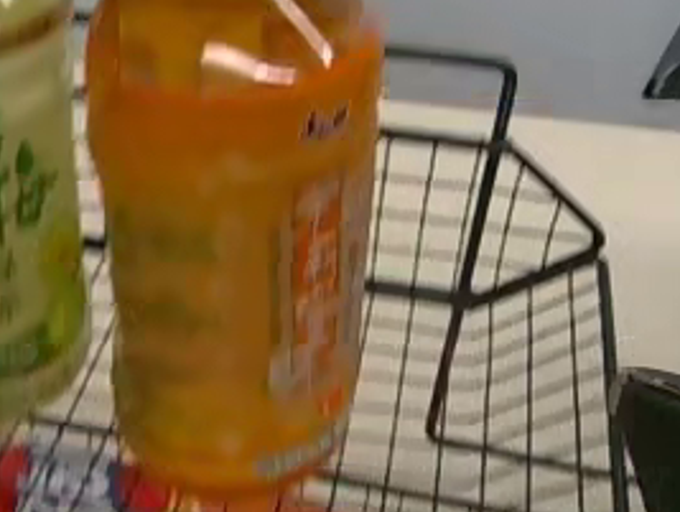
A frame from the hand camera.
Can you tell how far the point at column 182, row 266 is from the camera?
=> about 0.206 meters
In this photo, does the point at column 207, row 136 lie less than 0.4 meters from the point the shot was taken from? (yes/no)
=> yes
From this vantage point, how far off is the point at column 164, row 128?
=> about 0.191 meters
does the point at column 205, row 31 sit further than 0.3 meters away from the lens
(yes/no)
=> no
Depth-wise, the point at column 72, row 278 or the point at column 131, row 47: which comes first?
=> the point at column 131, row 47
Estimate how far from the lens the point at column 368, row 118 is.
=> about 0.214 meters
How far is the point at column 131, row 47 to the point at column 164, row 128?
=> about 0.018 meters
